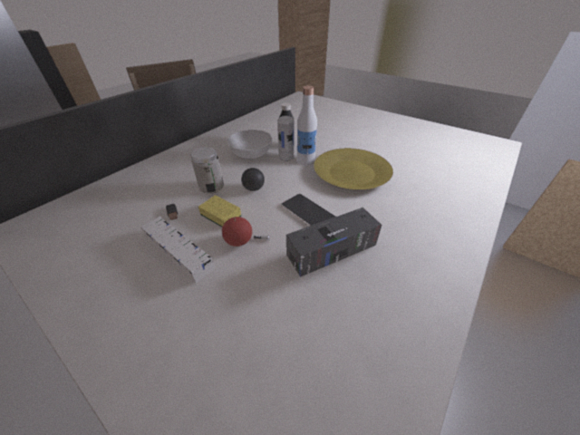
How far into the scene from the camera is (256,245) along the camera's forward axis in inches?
24.69

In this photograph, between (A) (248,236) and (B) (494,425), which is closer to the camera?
(A) (248,236)

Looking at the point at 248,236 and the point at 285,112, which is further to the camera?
the point at 285,112

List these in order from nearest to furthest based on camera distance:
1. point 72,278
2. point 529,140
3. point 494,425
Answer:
point 72,278, point 494,425, point 529,140

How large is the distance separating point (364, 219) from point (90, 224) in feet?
2.21

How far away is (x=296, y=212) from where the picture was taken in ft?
2.29

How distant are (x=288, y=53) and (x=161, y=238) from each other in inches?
44.91

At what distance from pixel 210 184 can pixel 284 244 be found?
284 mm

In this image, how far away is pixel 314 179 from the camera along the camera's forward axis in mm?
823

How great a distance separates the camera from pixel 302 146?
84.3 cm

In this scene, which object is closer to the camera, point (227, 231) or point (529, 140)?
point (227, 231)

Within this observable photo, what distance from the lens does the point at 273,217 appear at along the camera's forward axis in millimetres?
699

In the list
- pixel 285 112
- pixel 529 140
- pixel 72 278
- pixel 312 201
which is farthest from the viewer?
pixel 529 140

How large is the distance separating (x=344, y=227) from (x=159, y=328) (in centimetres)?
39.9

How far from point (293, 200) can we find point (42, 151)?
679 mm

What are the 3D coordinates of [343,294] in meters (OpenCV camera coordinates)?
(0.105, 0.149, 0.529)

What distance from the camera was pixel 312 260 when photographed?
541 mm

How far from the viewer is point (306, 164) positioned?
34.72 inches

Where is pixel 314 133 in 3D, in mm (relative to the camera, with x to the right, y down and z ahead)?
(76, -254, 823)

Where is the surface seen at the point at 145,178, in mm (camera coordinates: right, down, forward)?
(-445, -119, 836)

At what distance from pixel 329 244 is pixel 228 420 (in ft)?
1.06

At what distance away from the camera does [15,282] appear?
0.56 metres

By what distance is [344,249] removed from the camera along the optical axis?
571mm
